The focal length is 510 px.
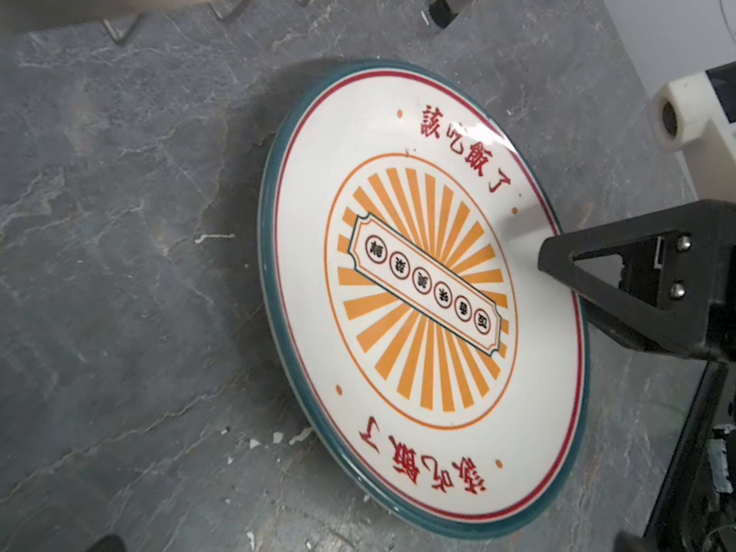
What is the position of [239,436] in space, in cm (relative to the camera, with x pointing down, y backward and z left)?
(5.0, -17.3, 4.3)

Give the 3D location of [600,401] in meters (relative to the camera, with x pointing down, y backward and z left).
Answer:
(0.072, -0.317, -0.144)

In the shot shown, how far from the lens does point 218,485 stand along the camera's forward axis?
164mm

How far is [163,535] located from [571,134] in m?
0.371

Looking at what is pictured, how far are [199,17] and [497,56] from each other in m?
0.224

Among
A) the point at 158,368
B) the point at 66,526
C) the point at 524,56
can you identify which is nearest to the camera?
the point at 66,526

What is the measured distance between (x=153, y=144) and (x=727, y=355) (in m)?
0.258

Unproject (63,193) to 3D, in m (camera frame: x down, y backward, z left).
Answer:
(-0.024, -0.159, 0.094)

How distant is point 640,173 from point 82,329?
471mm

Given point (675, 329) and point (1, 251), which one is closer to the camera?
point (1, 251)

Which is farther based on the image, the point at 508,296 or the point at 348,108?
the point at 508,296

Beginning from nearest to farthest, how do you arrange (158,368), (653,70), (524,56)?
1. (158,368)
2. (524,56)
3. (653,70)

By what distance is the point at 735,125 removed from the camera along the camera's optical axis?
0.246m

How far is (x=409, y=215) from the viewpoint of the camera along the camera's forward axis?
24.5 cm

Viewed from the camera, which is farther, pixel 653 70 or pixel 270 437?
pixel 653 70

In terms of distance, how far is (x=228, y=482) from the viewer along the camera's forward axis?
166 millimetres

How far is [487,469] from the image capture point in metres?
0.222

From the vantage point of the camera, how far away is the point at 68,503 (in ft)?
0.456

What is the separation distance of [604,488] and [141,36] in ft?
1.028

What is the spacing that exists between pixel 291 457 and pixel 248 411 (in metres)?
0.022

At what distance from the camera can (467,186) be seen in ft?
0.910

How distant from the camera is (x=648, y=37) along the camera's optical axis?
1.880ft

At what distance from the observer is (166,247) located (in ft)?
0.571
